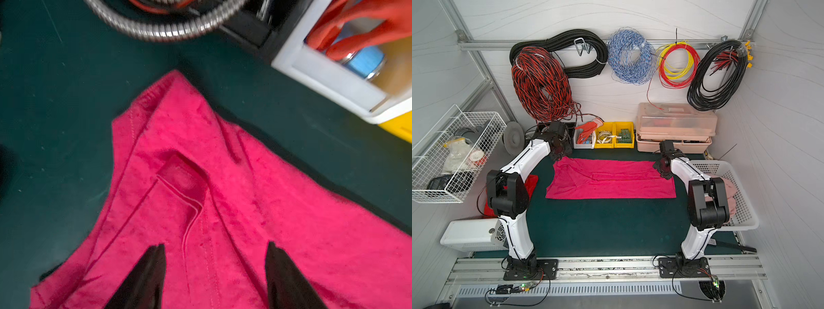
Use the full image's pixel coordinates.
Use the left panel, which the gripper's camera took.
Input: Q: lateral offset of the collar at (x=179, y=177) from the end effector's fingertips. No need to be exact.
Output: It comes to 3cm left.
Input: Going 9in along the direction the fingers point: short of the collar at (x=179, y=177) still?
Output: no
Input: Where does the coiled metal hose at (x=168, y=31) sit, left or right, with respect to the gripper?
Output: Looks like left.
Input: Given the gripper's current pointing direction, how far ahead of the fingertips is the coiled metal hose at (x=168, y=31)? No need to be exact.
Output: Roughly 13cm.
